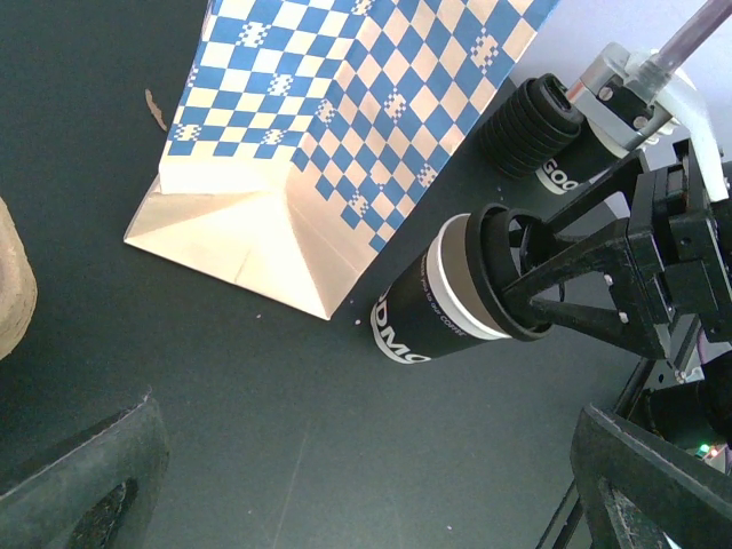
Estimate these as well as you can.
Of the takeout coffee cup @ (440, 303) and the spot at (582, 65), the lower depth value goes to the takeout coffee cup @ (440, 303).
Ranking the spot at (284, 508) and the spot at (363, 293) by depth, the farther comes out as the spot at (363, 293).
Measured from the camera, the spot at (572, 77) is 687 mm away.
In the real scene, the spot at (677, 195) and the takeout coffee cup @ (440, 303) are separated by 136 mm, point to point.
